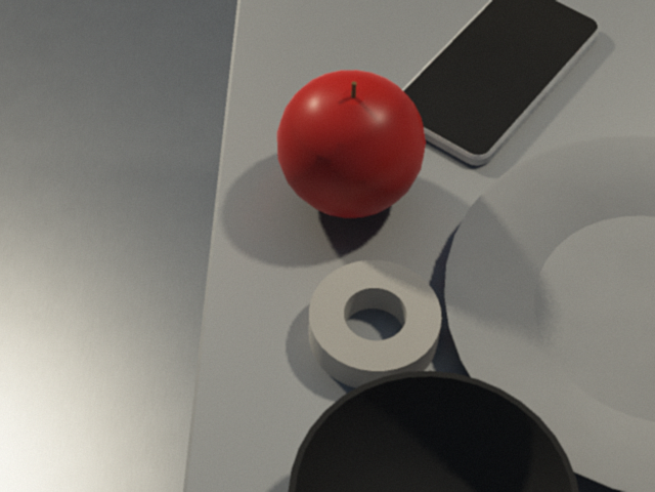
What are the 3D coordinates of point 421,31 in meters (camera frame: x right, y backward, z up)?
(0.058, -0.800, 0.133)

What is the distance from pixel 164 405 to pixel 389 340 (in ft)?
3.440

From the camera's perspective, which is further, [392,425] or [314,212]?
[314,212]

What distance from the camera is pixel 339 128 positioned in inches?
25.90

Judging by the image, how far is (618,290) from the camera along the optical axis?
68.2 cm

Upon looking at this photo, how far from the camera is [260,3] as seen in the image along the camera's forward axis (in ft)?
2.662

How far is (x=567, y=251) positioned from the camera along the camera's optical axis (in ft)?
2.285

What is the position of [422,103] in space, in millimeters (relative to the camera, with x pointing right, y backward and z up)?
(55, -753, 83)

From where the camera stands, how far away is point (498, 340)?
65.3 cm

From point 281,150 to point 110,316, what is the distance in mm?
1092

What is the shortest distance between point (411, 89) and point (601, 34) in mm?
134

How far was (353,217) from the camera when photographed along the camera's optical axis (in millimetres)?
712

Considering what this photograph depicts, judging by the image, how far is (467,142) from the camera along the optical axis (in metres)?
0.735

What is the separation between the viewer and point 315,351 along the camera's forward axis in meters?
0.652

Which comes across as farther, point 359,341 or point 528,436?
point 359,341

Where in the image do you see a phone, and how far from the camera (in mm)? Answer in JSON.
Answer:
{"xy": [497, 74], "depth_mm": 768}

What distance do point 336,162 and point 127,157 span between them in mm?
1275

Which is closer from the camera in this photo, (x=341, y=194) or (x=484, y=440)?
(x=484, y=440)

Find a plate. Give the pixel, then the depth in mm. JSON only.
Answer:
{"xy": [630, 310], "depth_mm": 675}
